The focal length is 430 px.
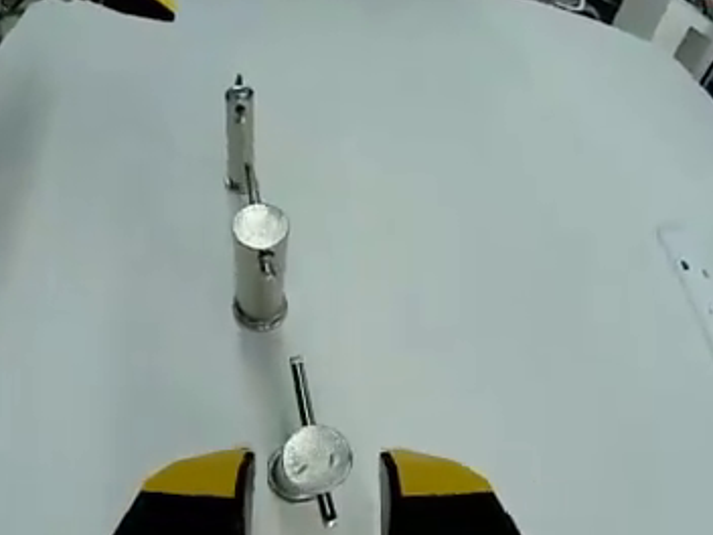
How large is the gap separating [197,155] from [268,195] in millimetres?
54

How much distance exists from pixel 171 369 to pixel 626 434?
248 millimetres

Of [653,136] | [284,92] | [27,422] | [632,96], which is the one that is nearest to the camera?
[27,422]

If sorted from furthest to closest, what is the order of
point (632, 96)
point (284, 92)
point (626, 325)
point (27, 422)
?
point (632, 96) > point (284, 92) > point (626, 325) > point (27, 422)

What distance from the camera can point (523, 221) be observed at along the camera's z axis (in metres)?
0.266

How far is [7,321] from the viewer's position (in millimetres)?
161

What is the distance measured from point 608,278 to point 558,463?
134 mm

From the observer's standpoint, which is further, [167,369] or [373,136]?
[373,136]

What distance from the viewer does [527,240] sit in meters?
0.258

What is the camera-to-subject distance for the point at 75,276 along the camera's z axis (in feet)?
0.602

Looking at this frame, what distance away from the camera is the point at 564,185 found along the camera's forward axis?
0.977 ft

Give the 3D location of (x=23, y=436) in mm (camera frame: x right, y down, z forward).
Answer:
(-144, 77, 137)

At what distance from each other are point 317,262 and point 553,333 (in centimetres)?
13.9

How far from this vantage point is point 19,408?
143 mm

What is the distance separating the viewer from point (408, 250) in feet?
0.766

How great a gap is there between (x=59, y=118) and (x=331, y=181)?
0.201 m

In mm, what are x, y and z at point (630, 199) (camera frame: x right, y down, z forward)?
(241, -57, 315)

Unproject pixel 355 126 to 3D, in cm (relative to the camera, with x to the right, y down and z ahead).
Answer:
(0.1, -9.5, 28.1)

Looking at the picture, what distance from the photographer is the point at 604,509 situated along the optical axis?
0.575 feet

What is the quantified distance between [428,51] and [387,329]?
28.3cm

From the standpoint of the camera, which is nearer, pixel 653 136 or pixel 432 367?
pixel 432 367

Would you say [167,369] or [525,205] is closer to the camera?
[167,369]

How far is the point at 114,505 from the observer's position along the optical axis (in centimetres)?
13.6
